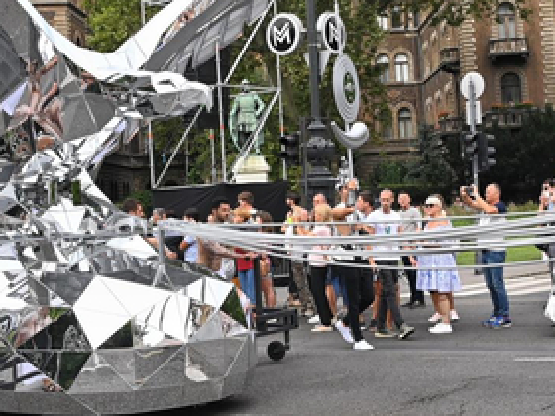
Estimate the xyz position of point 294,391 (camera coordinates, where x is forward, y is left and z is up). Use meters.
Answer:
(10.33, -0.14, -1.54)

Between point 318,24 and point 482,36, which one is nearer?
point 318,24

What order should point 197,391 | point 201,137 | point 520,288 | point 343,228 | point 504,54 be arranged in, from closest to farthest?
point 197,391, point 343,228, point 520,288, point 201,137, point 504,54

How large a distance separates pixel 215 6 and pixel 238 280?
676 centimetres

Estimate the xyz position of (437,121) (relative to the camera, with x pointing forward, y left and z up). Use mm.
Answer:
(64945, -8476, 4586)

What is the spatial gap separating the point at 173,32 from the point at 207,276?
214 cm

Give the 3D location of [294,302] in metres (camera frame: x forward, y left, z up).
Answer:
(18.18, -0.25, -1.39)

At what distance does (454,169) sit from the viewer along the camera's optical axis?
53163 millimetres

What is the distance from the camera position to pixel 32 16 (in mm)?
8916

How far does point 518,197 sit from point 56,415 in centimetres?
4695

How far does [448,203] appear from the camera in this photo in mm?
49867

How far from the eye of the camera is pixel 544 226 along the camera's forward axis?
221 inches

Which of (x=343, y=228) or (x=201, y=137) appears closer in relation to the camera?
(x=343, y=228)

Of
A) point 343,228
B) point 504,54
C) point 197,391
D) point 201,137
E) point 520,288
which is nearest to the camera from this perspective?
point 197,391

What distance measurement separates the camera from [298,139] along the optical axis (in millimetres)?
23034

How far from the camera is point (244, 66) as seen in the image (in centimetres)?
3854

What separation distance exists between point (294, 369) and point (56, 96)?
385 centimetres

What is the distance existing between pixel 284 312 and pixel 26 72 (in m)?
3.78

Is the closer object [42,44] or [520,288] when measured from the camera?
[42,44]

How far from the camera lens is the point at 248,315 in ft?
30.7

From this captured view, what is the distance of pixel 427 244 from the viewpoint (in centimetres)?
699

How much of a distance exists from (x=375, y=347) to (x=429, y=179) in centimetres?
3916

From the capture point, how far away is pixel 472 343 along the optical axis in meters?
13.2
